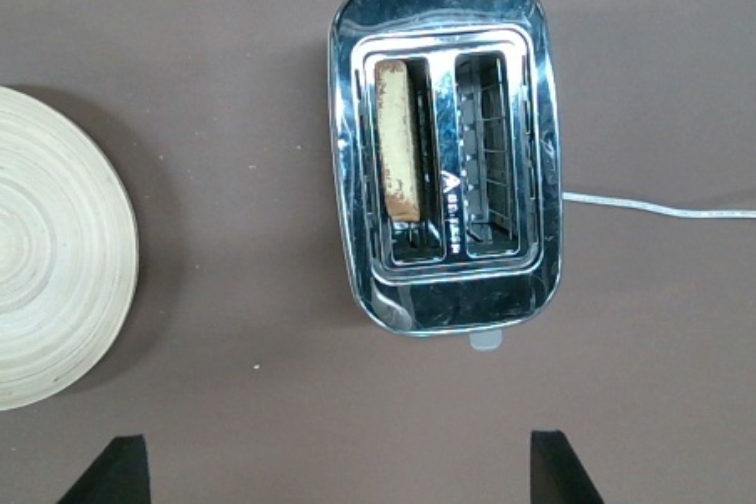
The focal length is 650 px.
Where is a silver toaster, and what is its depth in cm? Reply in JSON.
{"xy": [440, 76], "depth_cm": 43.2}
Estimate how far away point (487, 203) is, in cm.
51.1
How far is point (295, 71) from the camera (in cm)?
60.5
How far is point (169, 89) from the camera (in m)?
0.605
